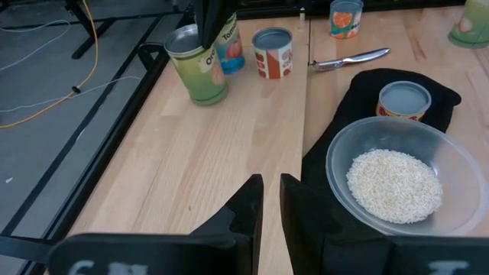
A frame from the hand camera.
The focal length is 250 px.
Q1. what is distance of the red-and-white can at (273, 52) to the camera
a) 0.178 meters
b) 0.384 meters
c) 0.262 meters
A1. b

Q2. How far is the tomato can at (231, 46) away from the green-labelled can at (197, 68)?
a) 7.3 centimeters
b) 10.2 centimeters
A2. b

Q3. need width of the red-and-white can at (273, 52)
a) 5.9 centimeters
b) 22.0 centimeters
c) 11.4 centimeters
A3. a

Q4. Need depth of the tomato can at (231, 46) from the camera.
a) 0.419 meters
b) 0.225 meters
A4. a

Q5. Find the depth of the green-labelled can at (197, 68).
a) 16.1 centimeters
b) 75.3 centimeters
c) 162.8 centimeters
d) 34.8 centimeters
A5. d

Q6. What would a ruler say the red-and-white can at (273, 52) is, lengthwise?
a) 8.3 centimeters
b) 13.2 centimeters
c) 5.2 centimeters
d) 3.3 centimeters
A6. a

